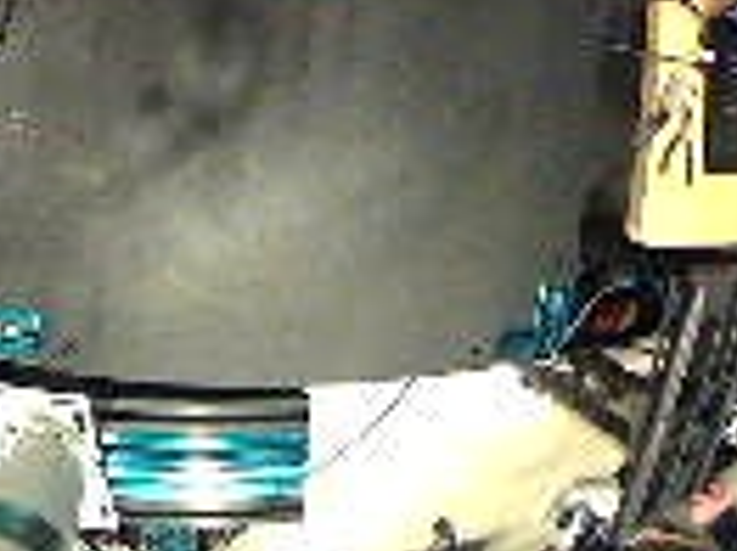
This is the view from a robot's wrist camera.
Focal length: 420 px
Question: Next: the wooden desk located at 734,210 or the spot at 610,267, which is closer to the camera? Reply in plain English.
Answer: The wooden desk located at 734,210 sits closer.

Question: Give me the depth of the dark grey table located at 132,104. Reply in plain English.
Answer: It's roughly 27.8 centimetres from the lens.

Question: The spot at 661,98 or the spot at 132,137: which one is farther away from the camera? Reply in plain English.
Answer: Probably the spot at 661,98.

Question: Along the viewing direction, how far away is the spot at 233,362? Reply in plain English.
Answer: It's 36.0 centimetres away.

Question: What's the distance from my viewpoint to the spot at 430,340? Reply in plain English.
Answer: Estimated at 41.4 centimetres.

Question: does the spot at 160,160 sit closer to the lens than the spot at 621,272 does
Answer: yes

